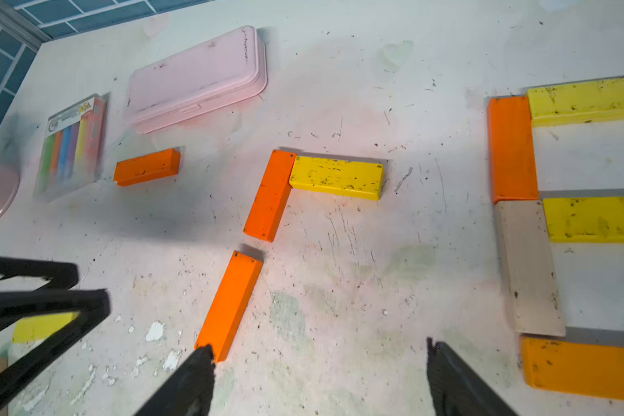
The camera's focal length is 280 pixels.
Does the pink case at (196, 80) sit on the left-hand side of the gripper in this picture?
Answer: yes
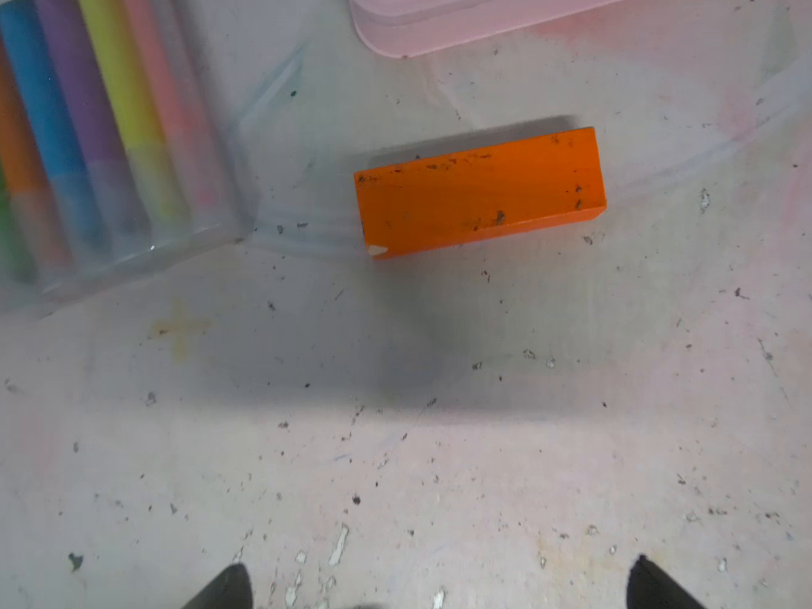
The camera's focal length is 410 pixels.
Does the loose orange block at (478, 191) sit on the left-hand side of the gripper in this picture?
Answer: no
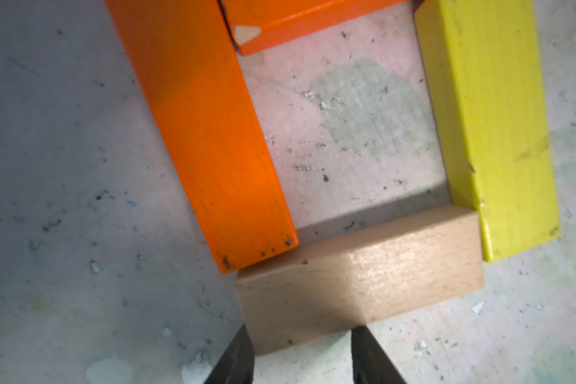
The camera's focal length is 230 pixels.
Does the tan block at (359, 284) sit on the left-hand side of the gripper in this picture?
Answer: no
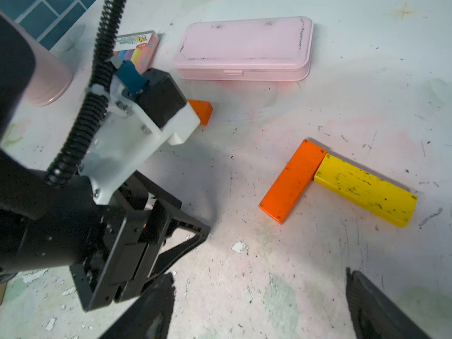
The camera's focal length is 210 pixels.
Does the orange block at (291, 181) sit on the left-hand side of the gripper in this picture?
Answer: no
